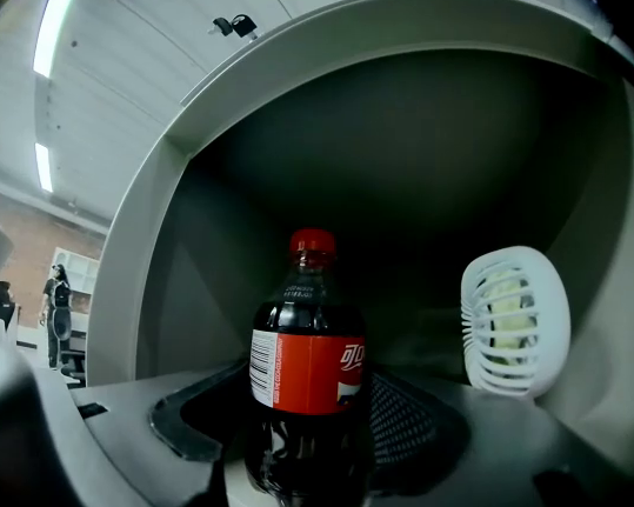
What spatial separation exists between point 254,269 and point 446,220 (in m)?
0.243

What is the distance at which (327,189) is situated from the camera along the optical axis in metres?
0.173

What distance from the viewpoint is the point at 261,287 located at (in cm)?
19.4

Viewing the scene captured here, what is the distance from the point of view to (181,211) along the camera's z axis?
11.9 cm

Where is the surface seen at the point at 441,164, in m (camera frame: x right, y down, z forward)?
(0.105, -0.077, 0.128)

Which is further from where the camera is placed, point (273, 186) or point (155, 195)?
point (273, 186)

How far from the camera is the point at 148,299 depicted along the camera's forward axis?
86 mm

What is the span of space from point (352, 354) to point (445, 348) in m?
0.360

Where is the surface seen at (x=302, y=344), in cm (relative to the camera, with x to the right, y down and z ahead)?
(-0.5, 3.5, 6.4)

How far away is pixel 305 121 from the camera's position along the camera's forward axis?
107mm

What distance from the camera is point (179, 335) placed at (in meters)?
0.101

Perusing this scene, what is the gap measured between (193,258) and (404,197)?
20.4cm

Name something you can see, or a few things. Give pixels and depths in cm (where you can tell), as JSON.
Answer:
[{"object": "white fan", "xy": [515, 320]}, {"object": "bottle", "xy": [309, 368], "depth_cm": 6.1}]

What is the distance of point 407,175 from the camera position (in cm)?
14.6

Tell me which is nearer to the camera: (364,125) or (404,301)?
(364,125)

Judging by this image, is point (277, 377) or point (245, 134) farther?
point (245, 134)

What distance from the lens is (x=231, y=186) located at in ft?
0.546

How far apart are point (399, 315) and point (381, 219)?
228mm
